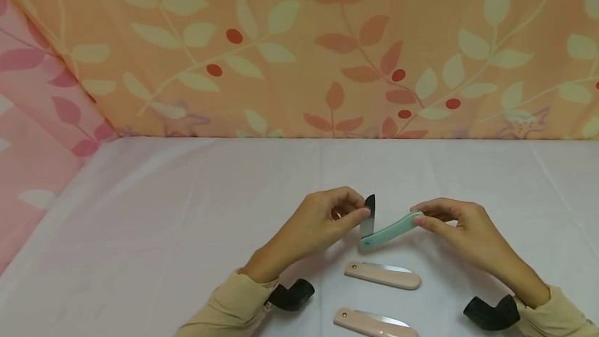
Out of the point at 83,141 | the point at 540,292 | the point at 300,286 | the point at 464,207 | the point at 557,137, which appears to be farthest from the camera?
the point at 83,141

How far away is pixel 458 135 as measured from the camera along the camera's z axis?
1.933 feet

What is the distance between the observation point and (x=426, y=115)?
1.828ft

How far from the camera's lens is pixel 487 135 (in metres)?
0.573

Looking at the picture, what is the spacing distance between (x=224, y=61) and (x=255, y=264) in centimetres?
34.6

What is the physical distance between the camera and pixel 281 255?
14.51 inches

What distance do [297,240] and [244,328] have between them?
0.344 feet

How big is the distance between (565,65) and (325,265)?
18.70 inches

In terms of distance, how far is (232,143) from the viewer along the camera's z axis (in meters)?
0.664

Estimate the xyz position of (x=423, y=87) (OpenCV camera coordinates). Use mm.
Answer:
(198, -146, 513)

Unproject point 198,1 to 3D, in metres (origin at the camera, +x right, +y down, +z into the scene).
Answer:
(-0.132, -0.246, 0.465)

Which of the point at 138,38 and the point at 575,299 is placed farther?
the point at 138,38

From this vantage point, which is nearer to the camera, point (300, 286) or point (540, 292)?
point (540, 292)

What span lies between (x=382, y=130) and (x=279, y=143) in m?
0.196

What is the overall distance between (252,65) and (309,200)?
268mm

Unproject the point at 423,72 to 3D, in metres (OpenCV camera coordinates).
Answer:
(0.191, -0.166, 0.491)

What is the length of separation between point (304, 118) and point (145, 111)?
276mm

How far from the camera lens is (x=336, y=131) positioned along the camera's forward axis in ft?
2.038

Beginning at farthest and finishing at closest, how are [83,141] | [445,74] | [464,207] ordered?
[83,141] > [445,74] > [464,207]

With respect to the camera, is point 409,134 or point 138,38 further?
point 409,134

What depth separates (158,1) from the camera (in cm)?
47.4

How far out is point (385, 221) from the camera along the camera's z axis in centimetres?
48.6

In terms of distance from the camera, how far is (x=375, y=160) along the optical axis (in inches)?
23.05
